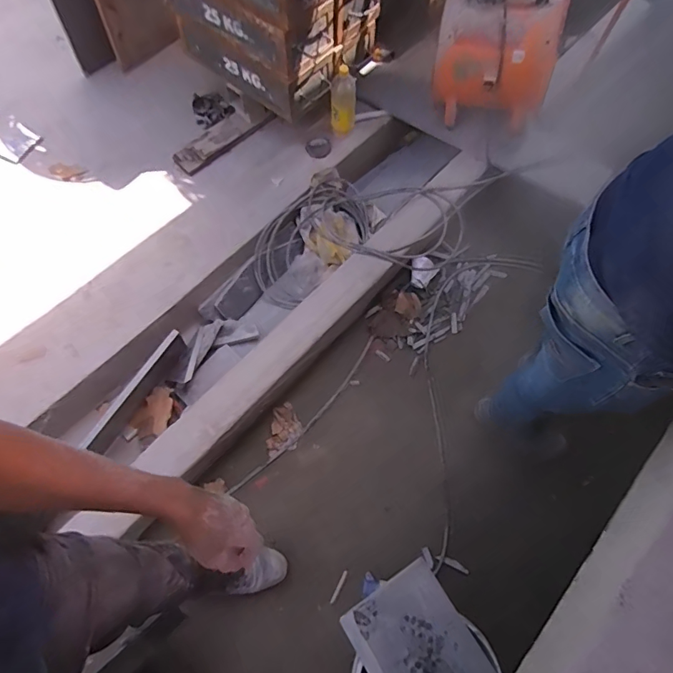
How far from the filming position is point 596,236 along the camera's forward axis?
2.182 feet

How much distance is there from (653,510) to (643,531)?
40mm

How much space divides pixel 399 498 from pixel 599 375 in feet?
2.633

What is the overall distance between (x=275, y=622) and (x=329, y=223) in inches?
51.33

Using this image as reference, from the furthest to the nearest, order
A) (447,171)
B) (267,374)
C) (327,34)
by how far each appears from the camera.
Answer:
(447,171)
(327,34)
(267,374)

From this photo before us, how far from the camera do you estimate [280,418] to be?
1.442 metres

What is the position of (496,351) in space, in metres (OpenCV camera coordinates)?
(0.553, 0.055, 1.521)

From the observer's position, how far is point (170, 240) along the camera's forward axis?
5.048 ft

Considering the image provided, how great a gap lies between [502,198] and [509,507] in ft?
3.619

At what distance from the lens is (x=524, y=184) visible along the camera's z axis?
1650 millimetres

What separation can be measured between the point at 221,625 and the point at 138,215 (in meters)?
1.489

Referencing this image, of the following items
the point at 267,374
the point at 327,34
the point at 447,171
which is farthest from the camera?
the point at 447,171

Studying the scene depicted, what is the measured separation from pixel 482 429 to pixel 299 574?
71.2 cm

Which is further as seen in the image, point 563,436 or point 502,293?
point 502,293

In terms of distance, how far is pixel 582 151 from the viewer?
1.834 meters

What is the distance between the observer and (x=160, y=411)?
4.763 feet

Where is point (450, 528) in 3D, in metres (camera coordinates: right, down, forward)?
(0.349, 0.589, 1.323)

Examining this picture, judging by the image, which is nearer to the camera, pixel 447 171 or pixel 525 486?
pixel 525 486

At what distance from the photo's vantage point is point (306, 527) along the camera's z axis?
1330 mm

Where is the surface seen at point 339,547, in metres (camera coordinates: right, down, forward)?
(0.010, 0.641, 1.314)

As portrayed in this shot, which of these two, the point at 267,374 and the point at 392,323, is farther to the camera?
the point at 392,323

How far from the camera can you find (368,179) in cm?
183.8

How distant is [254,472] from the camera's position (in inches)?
54.47
